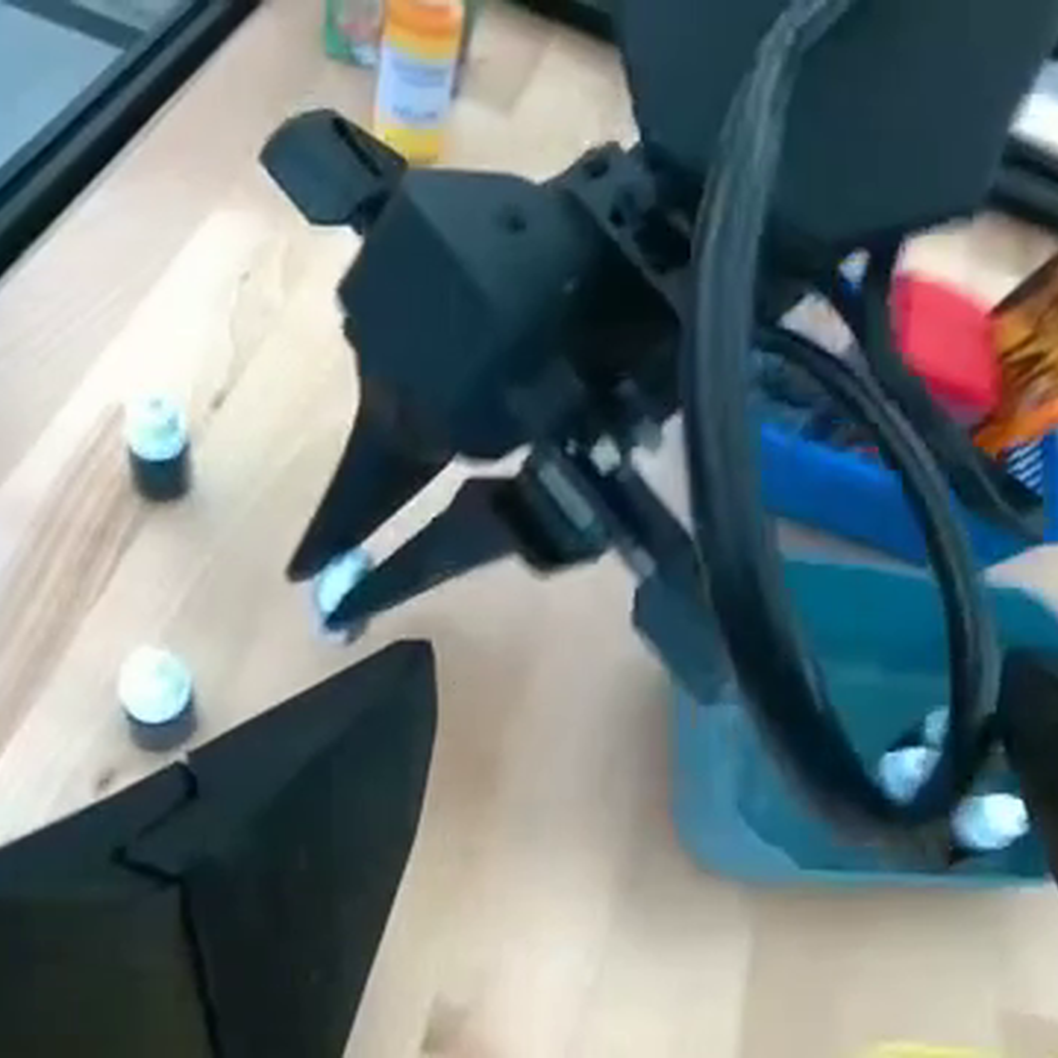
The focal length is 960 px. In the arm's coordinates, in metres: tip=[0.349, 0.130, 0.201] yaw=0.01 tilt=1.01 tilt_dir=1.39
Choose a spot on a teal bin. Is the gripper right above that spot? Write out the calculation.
Teal bin: at (724, 797)
Spot straight below the gripper: (454, 999)
Offset right in the image ≈ 0.064 m
Offset up in the image ≈ 0.048 m
Image right, in the arm's axes = (cos(yaw), sin(yaw)) = (cos(0.01), sin(0.01)) = (1.000, 0.010)
Image up, in the arm's axes = (-sin(yaw), cos(yaw)) = (-0.010, 1.000)
Move = offset right × image right + offset up × image up = 0.064 × (1.000, 0.010) + 0.048 × (-0.010, 1.000) = (0.064, 0.049) m
Target = tip + move = (0.349, 0.130) + (0.064, 0.049) = (0.413, 0.179) m
Length of the move = √(0.064² + 0.049²) = 0.081 m
Lined up (within 0.02 m)? 0.081 ≥ 0.02, so no
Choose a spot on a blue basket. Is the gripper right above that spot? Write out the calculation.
Blue basket: at (830, 486)
Spot straight below the gripper: (454, 999)
Offset right in the image ≈ 0.123 m
Offset up in the image ≈ 0.187 m
Image right, in the arm's axes = (cos(yaw), sin(yaw)) = (cos(0.01), sin(0.01)) = (1.000, 0.010)
Image up, in the arm's axes = (-sin(yaw), cos(yaw)) = (-0.010, 1.000)
Move = offset right × image right + offset up × image up = 0.123 × (1.000, 0.010) + 0.187 × (-0.010, 1.000) = (0.121, 0.188) m
Target = tip + move = (0.349, 0.130) + (0.121, 0.188) = (0.470, 0.318) m
Length of the move = √(0.121² + 0.188²) = 0.224 m
Lined up (within 0.02 m)? 0.224 ≥ 0.02, so no
